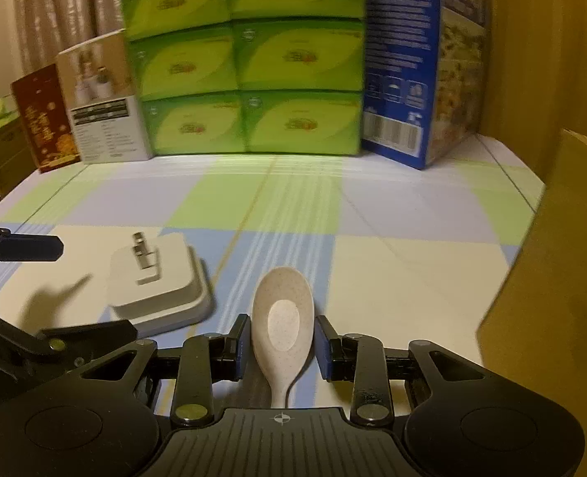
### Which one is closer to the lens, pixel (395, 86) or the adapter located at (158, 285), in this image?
the adapter located at (158, 285)

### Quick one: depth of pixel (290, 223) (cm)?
around 25.4 centimetres

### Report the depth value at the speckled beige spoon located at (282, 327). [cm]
around 14.4 centimetres

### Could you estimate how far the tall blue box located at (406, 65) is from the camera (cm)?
around 27.1 centimetres

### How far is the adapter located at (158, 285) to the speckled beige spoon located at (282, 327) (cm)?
around 7.7 centimetres

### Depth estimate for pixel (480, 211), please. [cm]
around 26.4 centimetres

